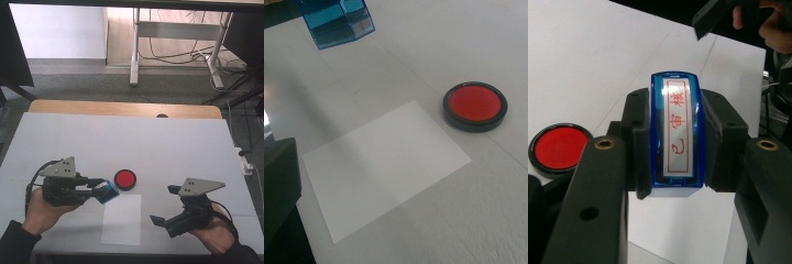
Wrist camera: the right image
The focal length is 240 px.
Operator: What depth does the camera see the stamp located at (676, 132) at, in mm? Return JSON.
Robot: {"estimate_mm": 101}
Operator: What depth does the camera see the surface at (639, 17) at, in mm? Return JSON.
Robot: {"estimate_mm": 507}
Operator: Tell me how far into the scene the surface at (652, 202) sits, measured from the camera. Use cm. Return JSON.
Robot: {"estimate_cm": 24.7}
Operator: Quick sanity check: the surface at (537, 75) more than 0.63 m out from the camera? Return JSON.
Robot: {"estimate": false}
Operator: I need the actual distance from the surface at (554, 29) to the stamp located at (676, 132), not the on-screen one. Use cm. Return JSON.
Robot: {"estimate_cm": 42.0}
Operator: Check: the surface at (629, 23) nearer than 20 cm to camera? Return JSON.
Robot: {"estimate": false}
